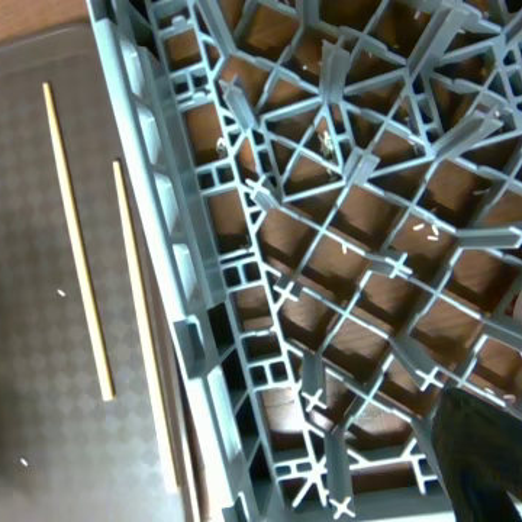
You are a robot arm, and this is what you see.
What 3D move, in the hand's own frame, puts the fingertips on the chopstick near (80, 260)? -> 0.086 m left, 0.075 m down, 0.245 m forward
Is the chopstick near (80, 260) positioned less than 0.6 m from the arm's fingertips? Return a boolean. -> true
